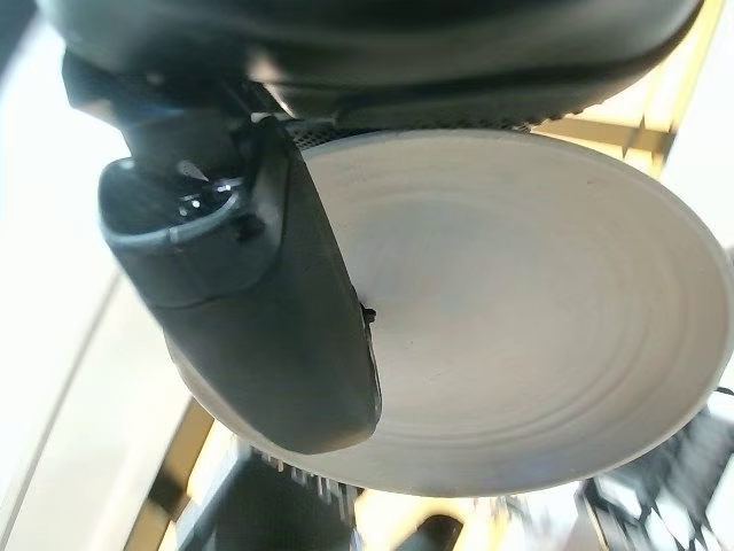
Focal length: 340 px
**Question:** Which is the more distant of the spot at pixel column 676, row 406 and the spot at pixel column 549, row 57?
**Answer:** It's the spot at pixel column 676, row 406.

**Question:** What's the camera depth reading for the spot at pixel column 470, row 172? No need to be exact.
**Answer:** Maybe 86 mm.

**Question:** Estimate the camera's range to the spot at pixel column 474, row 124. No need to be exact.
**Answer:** 69 mm, roughly.

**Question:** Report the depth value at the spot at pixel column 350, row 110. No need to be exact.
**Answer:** The spot at pixel column 350, row 110 sits about 63 mm away.

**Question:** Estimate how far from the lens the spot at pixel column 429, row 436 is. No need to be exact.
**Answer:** It's 174 mm away.

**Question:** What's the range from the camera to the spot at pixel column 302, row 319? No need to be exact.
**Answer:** About 63 mm.

